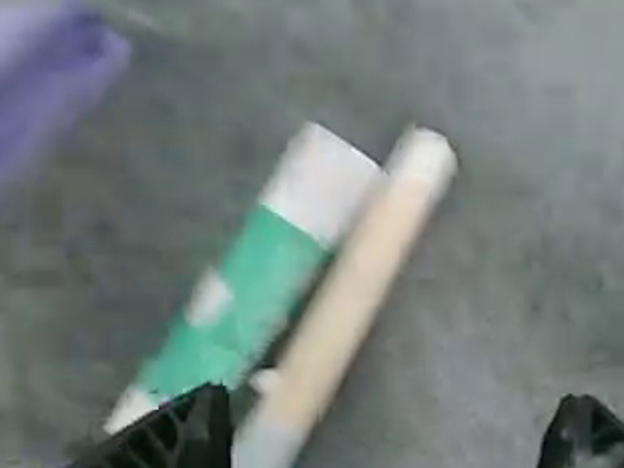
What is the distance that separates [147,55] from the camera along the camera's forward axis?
23.5 cm

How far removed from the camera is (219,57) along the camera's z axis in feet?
0.752

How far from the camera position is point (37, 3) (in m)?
0.247

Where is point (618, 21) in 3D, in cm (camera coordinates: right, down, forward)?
(6.9, -4.8, 20.5)

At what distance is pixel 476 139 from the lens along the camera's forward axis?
8.15 inches

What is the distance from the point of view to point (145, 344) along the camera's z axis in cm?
21.6

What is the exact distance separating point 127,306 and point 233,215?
1.35 inches

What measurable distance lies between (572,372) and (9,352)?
0.135 metres

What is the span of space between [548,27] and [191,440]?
0.138 m

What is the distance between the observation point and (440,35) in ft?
0.707

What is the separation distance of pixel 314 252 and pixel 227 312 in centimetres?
2.3

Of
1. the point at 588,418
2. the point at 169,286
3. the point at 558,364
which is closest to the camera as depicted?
the point at 588,418

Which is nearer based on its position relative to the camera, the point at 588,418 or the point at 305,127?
the point at 588,418

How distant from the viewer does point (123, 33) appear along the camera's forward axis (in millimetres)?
238

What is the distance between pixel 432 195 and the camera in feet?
0.665

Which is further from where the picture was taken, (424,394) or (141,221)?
(141,221)

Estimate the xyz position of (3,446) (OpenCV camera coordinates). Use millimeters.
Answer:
(-76, 52, 219)

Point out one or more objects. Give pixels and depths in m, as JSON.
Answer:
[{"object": "cream stick", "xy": [352, 284], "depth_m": 0.196}]
